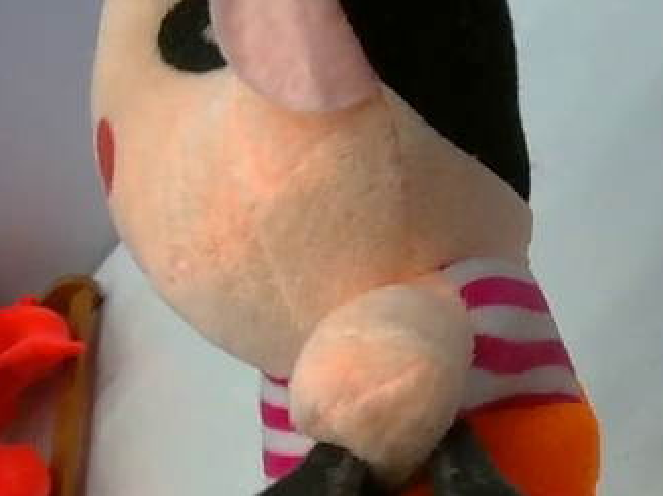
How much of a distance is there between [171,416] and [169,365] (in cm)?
4.6

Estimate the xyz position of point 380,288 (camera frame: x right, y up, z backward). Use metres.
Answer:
(0.008, -0.007, -0.129)

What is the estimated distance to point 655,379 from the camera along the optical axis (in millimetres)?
292

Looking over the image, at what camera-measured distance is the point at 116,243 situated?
77.1 cm

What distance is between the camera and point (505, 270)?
0.137 meters

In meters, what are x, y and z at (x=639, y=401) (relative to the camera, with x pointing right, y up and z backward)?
(0.120, -0.060, -0.293)

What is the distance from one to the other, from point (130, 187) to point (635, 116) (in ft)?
0.885

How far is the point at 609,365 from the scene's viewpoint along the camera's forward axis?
311 mm

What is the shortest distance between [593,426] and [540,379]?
0.015 m

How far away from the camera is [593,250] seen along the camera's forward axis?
1.126 ft

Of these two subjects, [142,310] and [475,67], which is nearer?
[475,67]

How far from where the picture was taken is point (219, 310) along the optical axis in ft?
0.481

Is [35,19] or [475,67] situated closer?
[475,67]

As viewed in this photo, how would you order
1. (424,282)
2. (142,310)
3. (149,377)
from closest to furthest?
(424,282) < (149,377) < (142,310)

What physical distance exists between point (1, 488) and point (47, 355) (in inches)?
4.50

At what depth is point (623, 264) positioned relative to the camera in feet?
1.073

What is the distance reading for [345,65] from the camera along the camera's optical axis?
130 mm

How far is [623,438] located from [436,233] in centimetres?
20.0

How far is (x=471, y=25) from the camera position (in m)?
0.138

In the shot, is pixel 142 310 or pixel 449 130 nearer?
pixel 449 130

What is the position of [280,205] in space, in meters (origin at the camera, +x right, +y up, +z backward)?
(-0.008, 0.007, -0.133)

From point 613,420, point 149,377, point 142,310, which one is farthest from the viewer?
point 142,310
